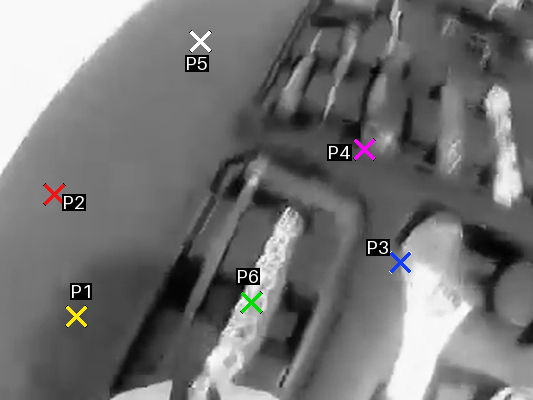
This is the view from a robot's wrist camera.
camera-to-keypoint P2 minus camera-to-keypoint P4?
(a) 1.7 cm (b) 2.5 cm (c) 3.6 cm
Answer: (c) 3.6 cm
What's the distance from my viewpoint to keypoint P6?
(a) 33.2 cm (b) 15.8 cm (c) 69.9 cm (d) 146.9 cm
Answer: (b) 15.8 cm
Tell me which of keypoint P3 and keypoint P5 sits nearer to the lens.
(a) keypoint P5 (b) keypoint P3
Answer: (b) keypoint P3
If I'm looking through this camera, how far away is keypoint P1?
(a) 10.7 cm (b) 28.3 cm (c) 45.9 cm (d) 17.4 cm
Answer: (d) 17.4 cm
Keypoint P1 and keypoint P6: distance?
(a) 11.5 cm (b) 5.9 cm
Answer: (a) 11.5 cm
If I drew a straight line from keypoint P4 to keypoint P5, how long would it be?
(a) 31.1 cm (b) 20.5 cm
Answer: (b) 20.5 cm
